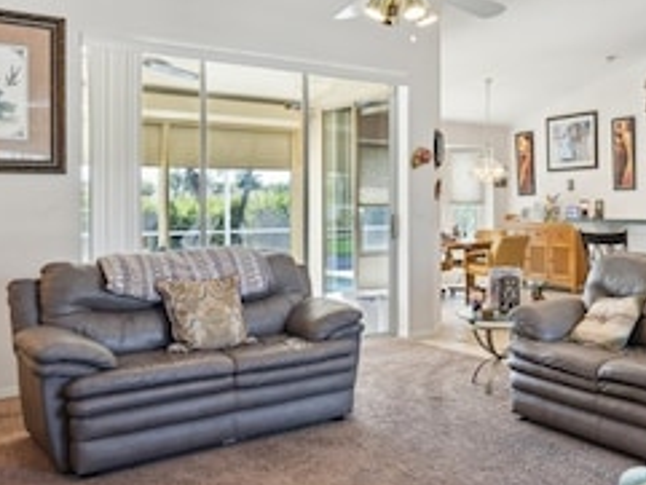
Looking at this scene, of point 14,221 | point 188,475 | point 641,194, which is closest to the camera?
point 188,475

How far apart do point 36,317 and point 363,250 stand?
314 cm

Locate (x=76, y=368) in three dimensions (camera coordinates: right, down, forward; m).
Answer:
(-1.01, 0.53, 3.68)

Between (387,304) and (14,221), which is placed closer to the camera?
(14,221)

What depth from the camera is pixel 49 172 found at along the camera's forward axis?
5.26 meters

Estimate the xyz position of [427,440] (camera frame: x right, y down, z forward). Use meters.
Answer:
(0.55, 0.99, 3.87)

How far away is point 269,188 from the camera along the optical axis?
6.43 m

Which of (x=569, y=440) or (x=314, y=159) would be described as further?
(x=314, y=159)

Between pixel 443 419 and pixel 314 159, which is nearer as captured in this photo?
pixel 443 419

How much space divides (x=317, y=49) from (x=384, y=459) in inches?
141

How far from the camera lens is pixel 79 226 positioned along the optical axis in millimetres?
5369

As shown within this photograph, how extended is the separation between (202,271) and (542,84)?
22.5 ft

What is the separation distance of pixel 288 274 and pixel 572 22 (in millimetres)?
4798

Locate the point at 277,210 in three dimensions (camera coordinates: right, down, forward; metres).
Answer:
(-0.31, -0.27, 6.50)

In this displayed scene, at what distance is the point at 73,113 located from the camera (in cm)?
534

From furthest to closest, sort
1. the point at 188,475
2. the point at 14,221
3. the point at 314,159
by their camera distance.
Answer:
the point at 314,159 > the point at 14,221 > the point at 188,475

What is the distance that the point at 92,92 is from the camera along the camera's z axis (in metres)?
5.42

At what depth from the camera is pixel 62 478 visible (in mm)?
3694

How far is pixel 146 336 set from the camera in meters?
4.25

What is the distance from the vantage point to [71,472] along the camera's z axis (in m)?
3.70

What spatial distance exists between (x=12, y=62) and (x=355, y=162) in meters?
2.69

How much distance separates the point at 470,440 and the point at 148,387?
1.53 metres

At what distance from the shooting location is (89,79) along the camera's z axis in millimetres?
5419
